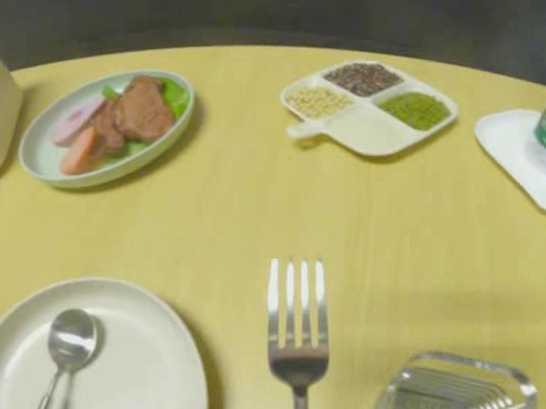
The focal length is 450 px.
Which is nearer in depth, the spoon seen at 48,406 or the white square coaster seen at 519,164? The spoon
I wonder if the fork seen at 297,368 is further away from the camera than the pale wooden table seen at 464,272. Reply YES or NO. NO
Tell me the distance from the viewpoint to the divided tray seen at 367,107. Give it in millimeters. 481 mm
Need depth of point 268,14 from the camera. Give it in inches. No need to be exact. 25 in
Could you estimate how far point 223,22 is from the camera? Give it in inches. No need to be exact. 26 in
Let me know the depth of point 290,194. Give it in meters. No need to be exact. 0.42 m
